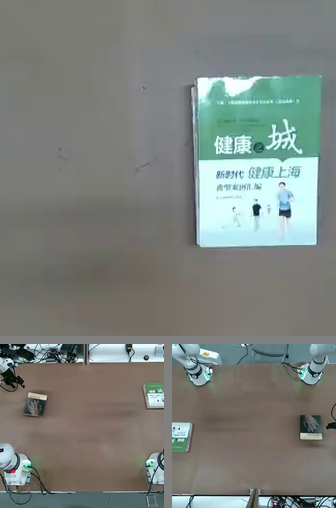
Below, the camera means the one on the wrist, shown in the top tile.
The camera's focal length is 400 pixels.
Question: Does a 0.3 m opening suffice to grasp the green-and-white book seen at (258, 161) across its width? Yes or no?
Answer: yes

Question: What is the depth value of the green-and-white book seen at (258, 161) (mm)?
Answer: 571 mm

